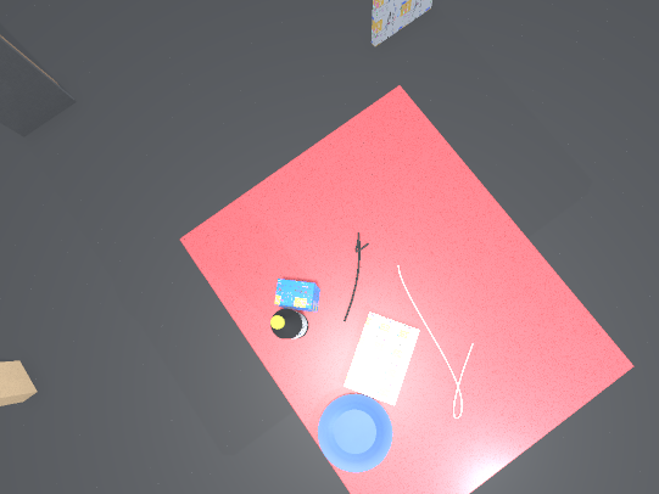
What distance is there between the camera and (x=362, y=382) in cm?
124.3

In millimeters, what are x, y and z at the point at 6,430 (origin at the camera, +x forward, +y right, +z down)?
(2116, -1525, 868)

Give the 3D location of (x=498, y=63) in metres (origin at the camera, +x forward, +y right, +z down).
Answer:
(2.320, 0.871, -0.941)

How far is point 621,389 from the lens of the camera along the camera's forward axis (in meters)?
1.967

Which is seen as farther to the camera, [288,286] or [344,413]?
[344,413]

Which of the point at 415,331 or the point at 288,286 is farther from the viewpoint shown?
the point at 415,331

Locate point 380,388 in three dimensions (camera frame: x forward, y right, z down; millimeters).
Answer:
(1236, 143, 397)

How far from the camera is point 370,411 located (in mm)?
1231

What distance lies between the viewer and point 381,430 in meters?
1.218

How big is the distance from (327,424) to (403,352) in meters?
0.292

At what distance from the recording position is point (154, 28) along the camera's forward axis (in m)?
2.495

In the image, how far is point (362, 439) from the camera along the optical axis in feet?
4.009

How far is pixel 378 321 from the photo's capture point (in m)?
1.273

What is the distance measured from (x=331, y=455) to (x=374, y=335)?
0.348 m

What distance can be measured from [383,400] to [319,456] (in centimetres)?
94.9

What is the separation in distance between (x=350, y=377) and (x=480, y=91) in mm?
1717

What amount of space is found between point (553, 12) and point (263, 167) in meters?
1.712

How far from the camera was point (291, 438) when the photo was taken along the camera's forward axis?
2.021 meters

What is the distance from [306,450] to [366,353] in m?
0.997

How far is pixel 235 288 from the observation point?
1335 mm
